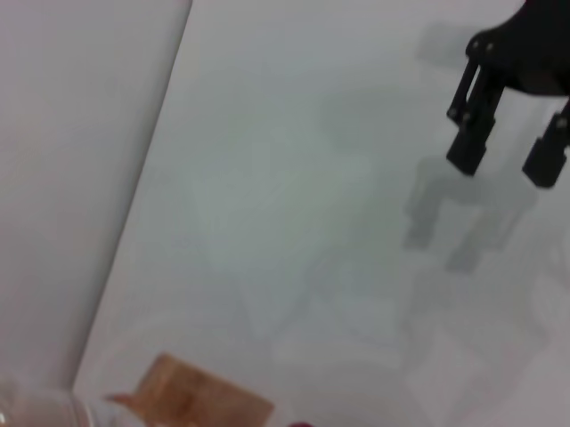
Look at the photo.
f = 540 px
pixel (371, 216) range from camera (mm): 423
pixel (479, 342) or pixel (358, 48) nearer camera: pixel (479, 342)
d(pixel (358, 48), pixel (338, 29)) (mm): 36
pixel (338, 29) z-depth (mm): 526
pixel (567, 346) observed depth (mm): 334
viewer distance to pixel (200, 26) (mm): 611
